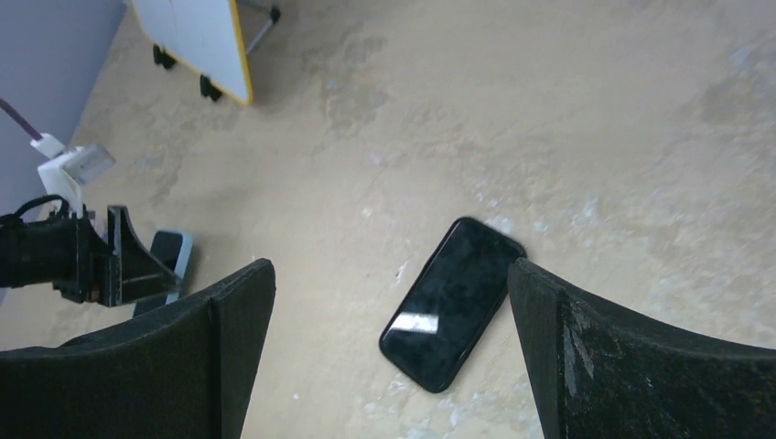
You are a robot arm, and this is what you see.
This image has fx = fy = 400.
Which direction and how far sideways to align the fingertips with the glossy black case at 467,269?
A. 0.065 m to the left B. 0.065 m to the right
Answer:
B.
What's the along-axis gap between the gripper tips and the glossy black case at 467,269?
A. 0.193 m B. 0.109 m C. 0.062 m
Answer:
B.
